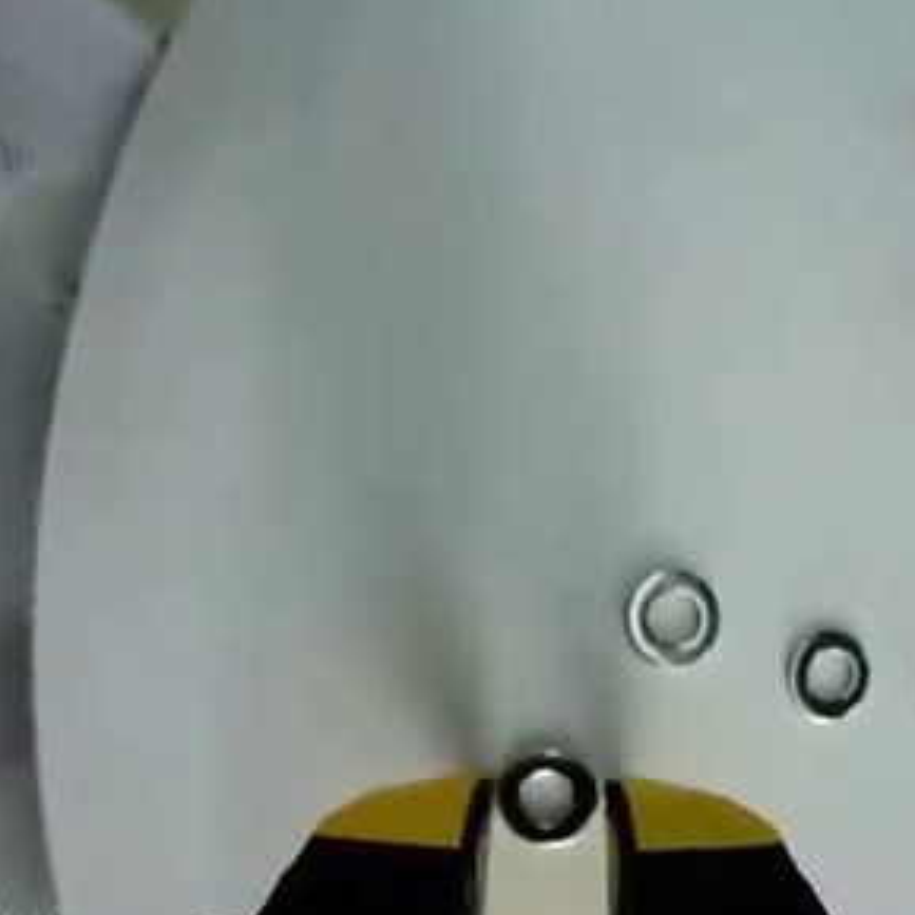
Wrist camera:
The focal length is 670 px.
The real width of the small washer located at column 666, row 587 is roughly 19 mm.
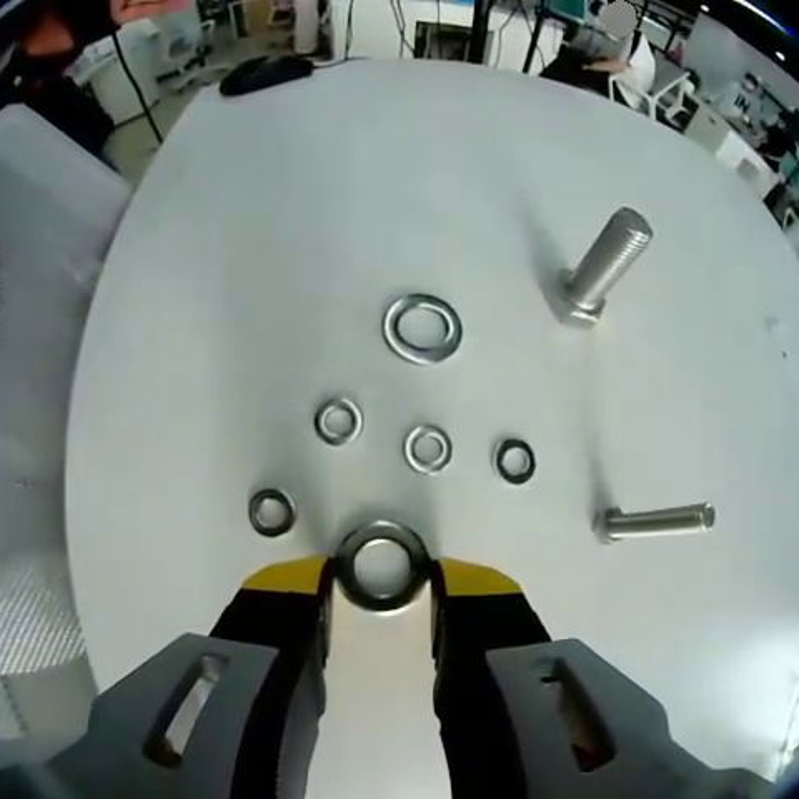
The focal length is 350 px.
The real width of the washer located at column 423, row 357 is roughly 36 mm.
